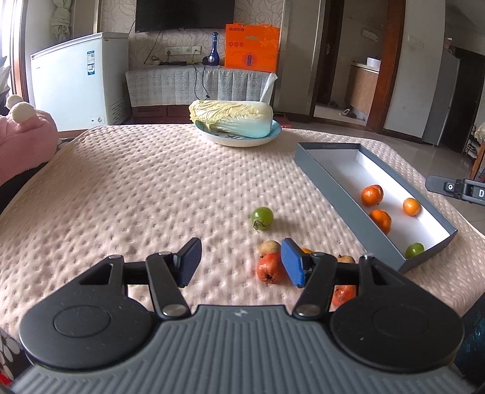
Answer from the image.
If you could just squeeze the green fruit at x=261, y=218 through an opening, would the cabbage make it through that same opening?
no
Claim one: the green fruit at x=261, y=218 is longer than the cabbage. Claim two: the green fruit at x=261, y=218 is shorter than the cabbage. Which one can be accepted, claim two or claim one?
claim two
